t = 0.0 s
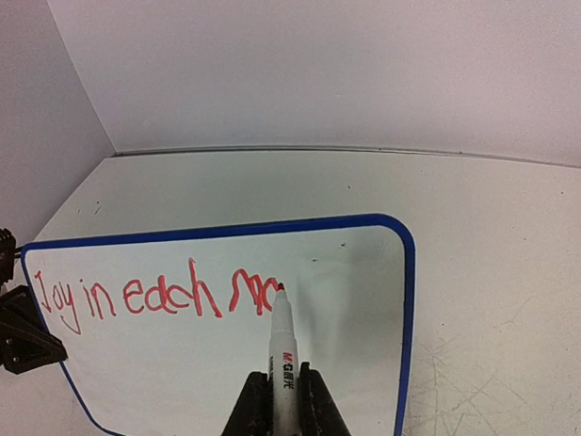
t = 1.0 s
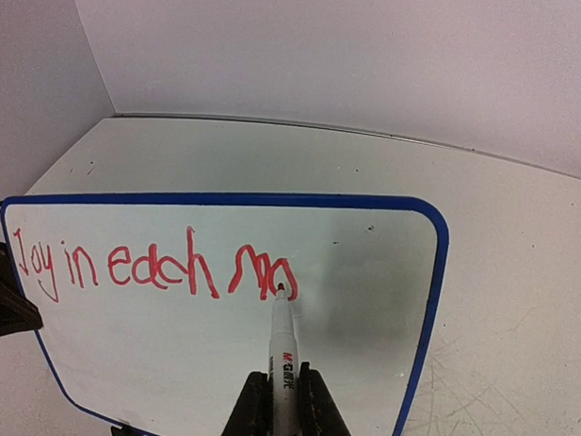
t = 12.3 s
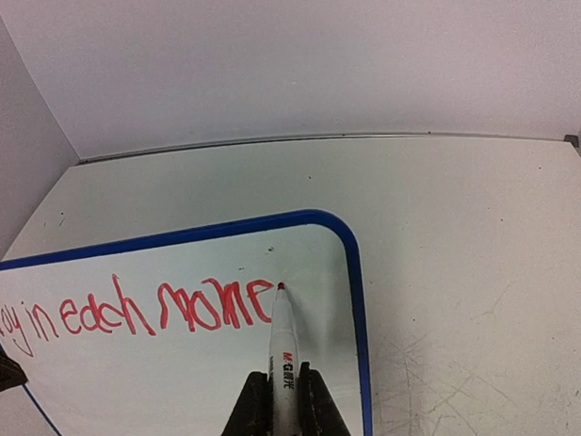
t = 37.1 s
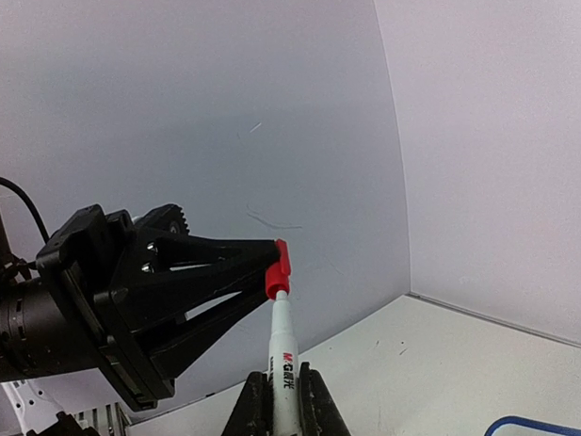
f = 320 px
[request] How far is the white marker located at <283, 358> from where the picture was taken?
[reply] It's roughly 9.8 cm from the lens.
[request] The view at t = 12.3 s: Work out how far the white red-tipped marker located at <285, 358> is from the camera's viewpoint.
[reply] It's roughly 9.8 cm from the lens.
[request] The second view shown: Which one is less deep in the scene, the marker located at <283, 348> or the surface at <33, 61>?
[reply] The marker located at <283, 348> is closer to the camera.
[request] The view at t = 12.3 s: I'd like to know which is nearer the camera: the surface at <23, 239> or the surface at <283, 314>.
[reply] The surface at <283, 314>, I think.
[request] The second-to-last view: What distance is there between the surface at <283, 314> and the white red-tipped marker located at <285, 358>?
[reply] About 3.1 cm, straight-line.
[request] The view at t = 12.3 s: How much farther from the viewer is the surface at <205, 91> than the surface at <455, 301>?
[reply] Just about 25.2 cm.
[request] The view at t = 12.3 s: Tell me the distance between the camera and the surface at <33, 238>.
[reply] Estimated at 52.2 cm.
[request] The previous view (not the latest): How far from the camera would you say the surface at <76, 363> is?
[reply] It's 17.9 cm away.
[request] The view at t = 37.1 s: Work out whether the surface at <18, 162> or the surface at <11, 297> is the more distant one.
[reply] Looks like the surface at <18, 162>.
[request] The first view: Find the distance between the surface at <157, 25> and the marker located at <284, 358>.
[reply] Somewhere around 64.3 cm.
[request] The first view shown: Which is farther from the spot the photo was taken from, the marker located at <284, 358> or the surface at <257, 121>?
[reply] I think the surface at <257, 121>.
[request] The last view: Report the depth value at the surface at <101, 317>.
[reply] Around 11.7 cm.
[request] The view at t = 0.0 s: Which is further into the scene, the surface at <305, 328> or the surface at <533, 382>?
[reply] The surface at <533, 382>, by depth.
